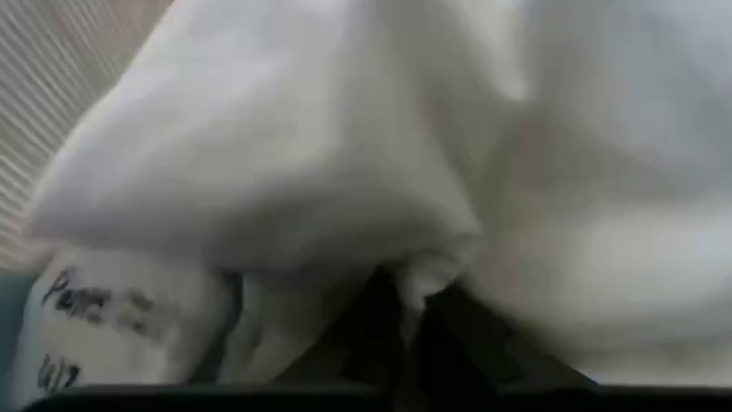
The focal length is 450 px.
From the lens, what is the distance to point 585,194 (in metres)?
0.111

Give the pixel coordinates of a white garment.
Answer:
(476, 132)

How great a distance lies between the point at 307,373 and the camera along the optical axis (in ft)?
0.196

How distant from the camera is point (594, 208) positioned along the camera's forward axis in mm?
110

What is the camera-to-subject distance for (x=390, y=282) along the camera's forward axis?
0.335ft

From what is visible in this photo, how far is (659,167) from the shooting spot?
0.107 meters

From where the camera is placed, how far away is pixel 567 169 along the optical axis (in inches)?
4.40

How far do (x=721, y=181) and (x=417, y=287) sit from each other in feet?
0.263

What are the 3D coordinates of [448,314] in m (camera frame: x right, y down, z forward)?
(0.015, 0.019, 0.080)

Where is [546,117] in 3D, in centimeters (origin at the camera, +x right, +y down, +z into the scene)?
(4.5, -2.2, 11.1)

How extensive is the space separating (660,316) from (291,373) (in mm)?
81

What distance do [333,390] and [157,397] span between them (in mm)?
13

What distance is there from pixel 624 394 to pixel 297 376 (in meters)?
0.039

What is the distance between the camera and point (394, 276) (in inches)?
4.04

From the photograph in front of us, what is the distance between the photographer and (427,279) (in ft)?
0.317
